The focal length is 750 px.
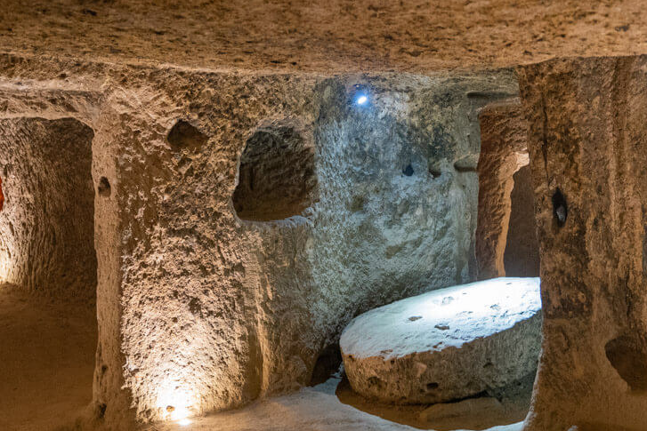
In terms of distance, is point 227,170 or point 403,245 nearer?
point 227,170

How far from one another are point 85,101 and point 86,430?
1.94 meters

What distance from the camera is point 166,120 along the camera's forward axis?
4290 millimetres

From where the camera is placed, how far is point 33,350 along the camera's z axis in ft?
22.1

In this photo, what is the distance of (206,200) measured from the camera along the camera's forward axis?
14.7ft

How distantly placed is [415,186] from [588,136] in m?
2.37

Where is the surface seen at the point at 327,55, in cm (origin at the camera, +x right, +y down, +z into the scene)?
(2, -62, 289)

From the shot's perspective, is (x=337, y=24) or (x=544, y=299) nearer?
(x=337, y=24)

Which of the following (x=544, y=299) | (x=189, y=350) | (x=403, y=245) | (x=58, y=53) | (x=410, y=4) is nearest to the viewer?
(x=410, y=4)

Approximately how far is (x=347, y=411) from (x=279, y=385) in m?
0.54

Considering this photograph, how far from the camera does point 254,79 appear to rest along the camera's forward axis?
460cm

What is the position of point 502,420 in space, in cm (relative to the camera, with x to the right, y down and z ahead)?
(110, 126, 452)

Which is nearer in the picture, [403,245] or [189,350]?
[189,350]

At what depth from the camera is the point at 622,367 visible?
11.1ft

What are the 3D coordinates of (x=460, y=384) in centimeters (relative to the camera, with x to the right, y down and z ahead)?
(87, 107, 467)

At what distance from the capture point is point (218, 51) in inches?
116

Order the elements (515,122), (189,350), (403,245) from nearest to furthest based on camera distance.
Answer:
(189,350), (403,245), (515,122)

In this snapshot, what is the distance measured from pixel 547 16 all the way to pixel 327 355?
358cm

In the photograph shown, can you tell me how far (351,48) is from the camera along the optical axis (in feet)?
8.93

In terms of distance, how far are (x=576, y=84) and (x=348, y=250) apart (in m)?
2.36

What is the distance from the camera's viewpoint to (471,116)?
6.06 meters

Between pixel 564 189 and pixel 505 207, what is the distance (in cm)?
420

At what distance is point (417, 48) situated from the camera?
2668 millimetres
